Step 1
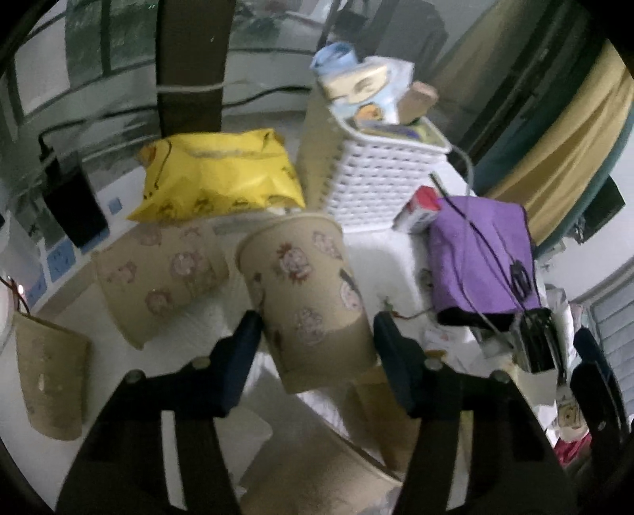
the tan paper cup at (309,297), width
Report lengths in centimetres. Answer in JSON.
{"value_cm": 4.9}
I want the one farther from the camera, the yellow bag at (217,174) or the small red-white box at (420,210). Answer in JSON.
{"value": "small red-white box"}
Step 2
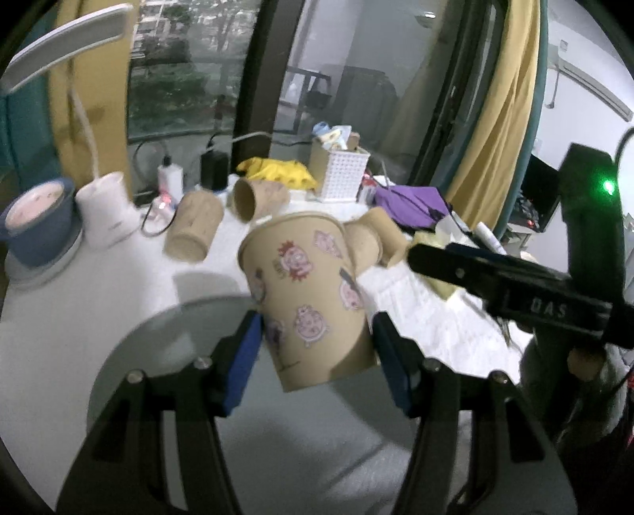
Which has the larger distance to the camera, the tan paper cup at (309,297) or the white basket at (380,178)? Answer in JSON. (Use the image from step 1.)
{"value": "white basket"}
